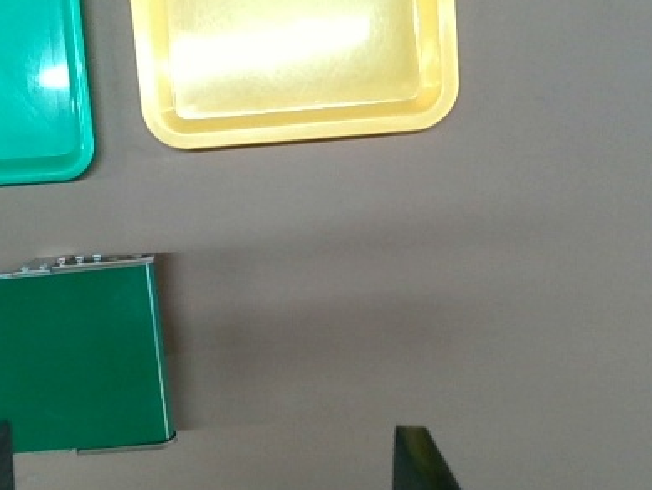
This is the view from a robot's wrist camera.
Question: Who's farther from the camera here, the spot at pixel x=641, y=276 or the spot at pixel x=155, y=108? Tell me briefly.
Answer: The spot at pixel x=641, y=276 is the farther one.

